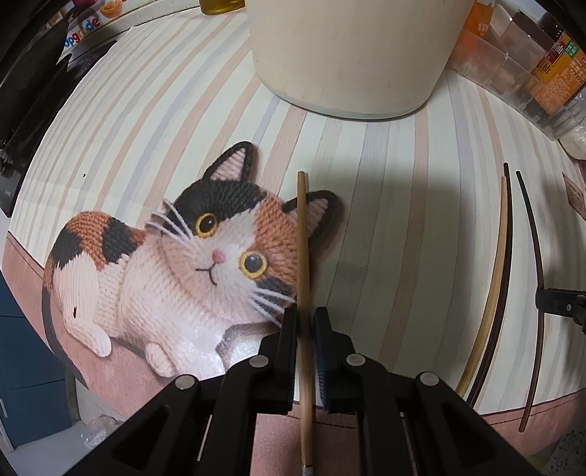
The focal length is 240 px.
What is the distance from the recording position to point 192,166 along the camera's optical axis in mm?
153

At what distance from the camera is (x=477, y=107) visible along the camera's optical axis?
161 mm

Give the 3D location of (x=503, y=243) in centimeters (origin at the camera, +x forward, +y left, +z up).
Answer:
(12.8, -16.0, -0.1)

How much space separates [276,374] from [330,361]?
0.020 m

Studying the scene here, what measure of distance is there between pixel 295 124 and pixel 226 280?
116 millimetres

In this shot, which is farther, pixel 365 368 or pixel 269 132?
pixel 269 132

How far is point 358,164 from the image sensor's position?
0.147 metres

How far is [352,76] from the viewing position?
11.6 centimetres

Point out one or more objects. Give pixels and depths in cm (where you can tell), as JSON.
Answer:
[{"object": "light wooden chopstick", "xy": [303, 241], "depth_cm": 13.4}, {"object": "striped mat", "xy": [378, 222], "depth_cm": 13.7}, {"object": "cream container", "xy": [351, 46]}]

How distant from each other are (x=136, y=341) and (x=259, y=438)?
10.4 centimetres

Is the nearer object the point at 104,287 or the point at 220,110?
the point at 104,287

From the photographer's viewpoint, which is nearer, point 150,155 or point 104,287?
point 104,287

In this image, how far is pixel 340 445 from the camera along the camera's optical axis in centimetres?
10.4

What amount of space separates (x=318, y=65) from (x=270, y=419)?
21.4 cm

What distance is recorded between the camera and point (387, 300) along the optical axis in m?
0.126

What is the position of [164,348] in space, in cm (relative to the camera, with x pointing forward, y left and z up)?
(12.4, 8.3, -6.9)

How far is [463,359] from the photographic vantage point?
4.42 inches

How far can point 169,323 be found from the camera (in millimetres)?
128
